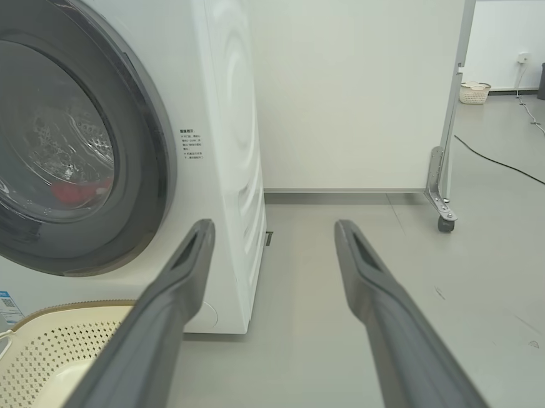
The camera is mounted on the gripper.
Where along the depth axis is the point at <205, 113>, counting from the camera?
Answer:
434 millimeters
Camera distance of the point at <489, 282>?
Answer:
748 millimeters
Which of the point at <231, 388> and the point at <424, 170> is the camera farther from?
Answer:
the point at <424, 170>
